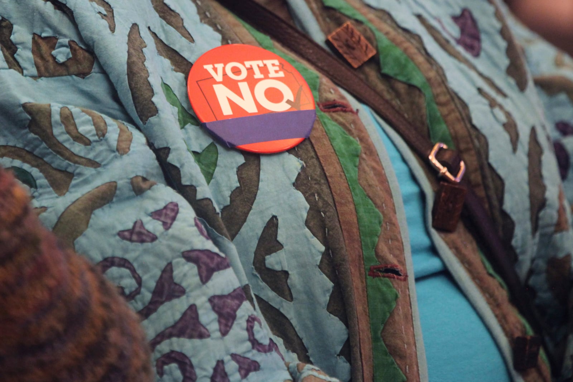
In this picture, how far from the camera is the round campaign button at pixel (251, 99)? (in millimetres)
281 mm
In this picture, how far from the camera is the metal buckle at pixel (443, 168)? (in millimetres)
327 mm
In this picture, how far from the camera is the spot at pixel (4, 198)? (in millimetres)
180 mm
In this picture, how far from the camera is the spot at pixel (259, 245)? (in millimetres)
267 mm
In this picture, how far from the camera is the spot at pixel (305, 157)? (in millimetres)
279 mm
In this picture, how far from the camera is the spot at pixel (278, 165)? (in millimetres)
274 mm
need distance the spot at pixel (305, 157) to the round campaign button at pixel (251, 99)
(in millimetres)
33 mm
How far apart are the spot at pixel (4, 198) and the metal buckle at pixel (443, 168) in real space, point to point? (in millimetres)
212 mm
